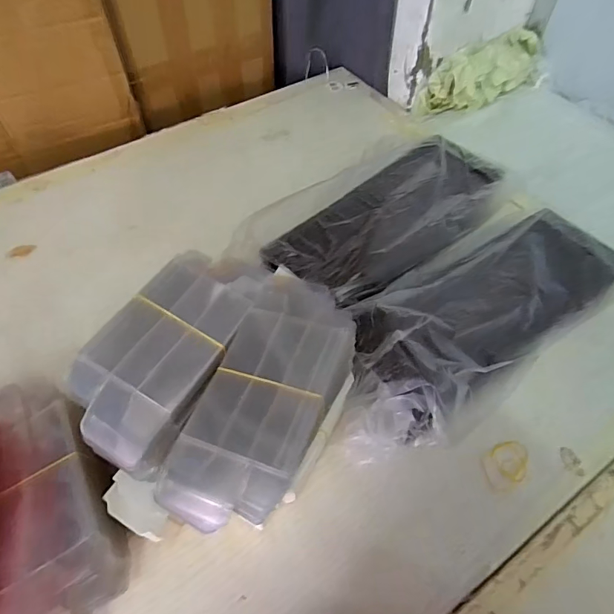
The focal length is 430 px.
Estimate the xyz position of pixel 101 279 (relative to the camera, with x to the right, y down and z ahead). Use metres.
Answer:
(-0.246, -0.033, 0.509)

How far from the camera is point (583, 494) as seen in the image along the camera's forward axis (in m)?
0.373

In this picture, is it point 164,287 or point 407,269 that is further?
point 407,269

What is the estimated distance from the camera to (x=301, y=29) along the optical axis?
71.3 cm

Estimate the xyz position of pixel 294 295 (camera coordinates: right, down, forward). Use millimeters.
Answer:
(-11, -10, 376)

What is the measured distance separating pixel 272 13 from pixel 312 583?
0.809m

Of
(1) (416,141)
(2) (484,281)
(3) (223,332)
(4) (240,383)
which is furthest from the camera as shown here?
(1) (416,141)

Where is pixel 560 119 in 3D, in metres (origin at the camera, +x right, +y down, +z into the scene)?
(0.380, -0.280, 0.655)

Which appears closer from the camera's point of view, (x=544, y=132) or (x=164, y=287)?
(x=164, y=287)

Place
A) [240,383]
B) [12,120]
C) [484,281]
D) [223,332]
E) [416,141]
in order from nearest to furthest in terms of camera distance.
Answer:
1. [240,383]
2. [223,332]
3. [484,281]
4. [416,141]
5. [12,120]

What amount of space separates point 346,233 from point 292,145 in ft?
0.752

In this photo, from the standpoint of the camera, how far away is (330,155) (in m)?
0.591

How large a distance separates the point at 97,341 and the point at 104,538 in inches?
5.56

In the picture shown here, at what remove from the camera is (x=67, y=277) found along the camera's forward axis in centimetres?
50.8

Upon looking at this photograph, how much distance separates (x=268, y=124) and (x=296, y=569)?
0.584 meters

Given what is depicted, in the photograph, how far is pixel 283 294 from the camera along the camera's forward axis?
37.8 cm

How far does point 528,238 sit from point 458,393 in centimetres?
21.2

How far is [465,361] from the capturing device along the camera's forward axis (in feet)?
1.198

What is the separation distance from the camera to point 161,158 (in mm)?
622

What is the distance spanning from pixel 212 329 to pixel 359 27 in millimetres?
601

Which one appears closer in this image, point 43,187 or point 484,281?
point 484,281

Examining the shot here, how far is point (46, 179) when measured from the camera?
0.597 metres

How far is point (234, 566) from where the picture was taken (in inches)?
13.24
